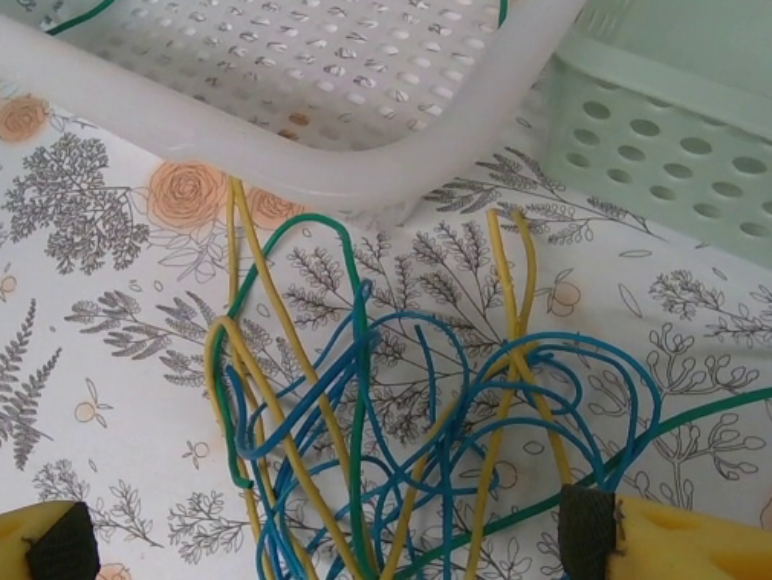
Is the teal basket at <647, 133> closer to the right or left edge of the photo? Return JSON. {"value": "right"}
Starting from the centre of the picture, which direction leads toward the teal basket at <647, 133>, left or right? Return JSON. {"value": "right"}
